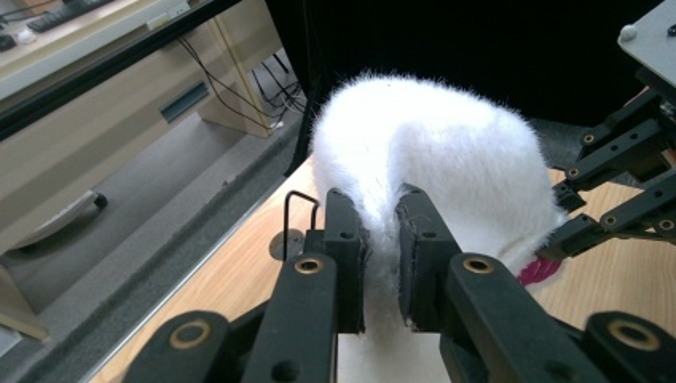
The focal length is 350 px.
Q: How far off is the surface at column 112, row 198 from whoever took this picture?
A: It's 163cm away.
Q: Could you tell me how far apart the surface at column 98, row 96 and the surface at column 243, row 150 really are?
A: Approximately 64cm.
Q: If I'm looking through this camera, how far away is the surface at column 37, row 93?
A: Maybe 73cm.
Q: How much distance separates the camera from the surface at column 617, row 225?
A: Maybe 18cm.
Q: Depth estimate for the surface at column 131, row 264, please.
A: Around 132cm.
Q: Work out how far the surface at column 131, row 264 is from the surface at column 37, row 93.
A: My estimate is 77cm.
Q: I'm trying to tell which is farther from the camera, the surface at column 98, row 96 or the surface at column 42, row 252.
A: That's the surface at column 42, row 252.
